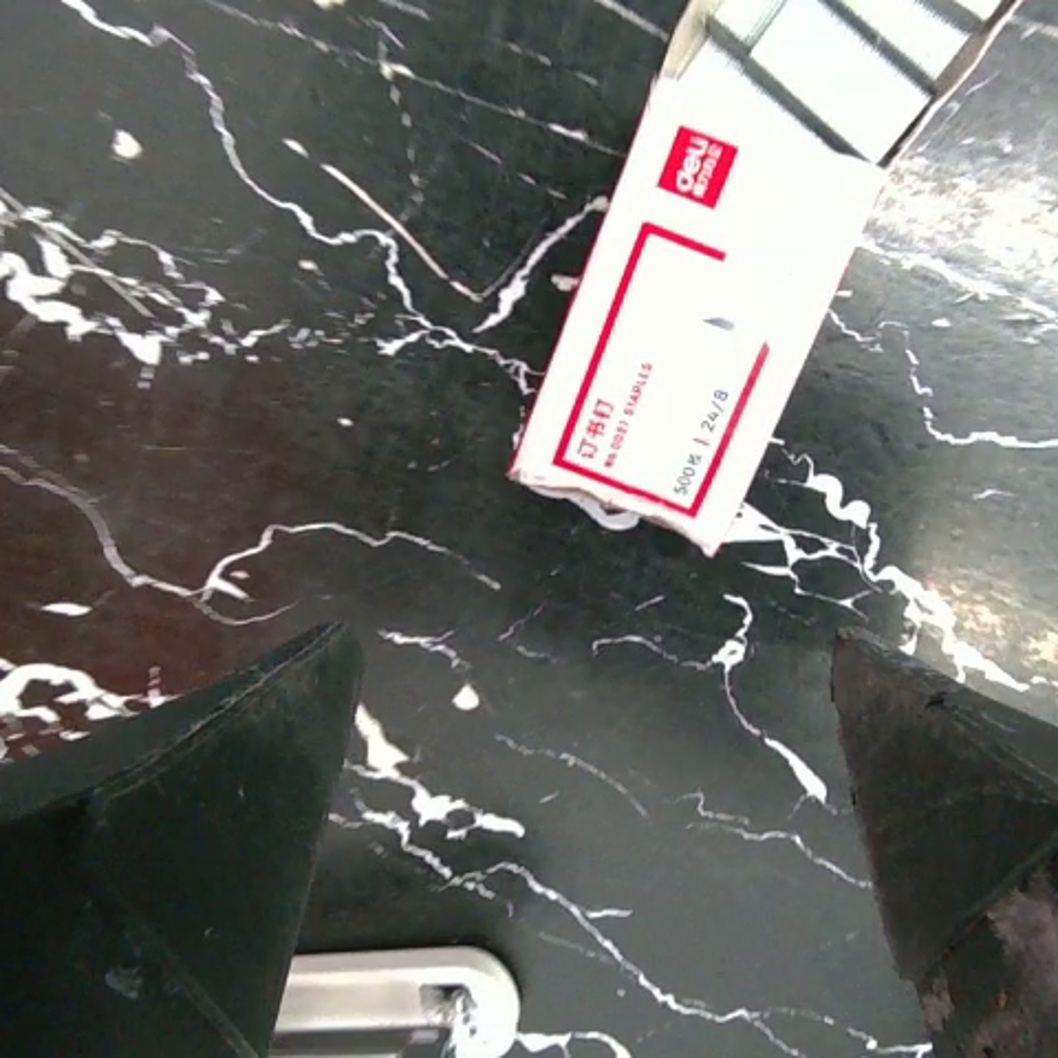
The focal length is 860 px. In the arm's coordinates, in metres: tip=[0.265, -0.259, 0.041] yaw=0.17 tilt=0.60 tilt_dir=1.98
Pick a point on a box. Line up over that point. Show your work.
Box: pixel (785, 104)
Going straight down, the gripper lands at: (611, 597)
Offset right in the picture ≈ 0.028 m
Offset up in the picture ≈ 0.087 m
Picture right, in the arm's axes = (cos(yaw), sin(yaw)) = (cos(0.17), sin(0.17)) = (0.986, 0.169)
Picture up, in the arm's axes = (-sin(yaw), cos(yaw)) = (-0.169, 0.986)
Move = offset right · picture right + offset up · picture up = 0.028 · (0.986, 0.169) + 0.087 · (-0.169, 0.986) = (0.013, 0.091) m
New position = tip + move = (0.265, -0.259) + (0.013, 0.091) = (0.278, -0.168) m
Length of the move = √(0.013² + 0.091²) = 0.092 m
Already lined up (within 0.02 m)? 0.092 ≥ 0.02, so no
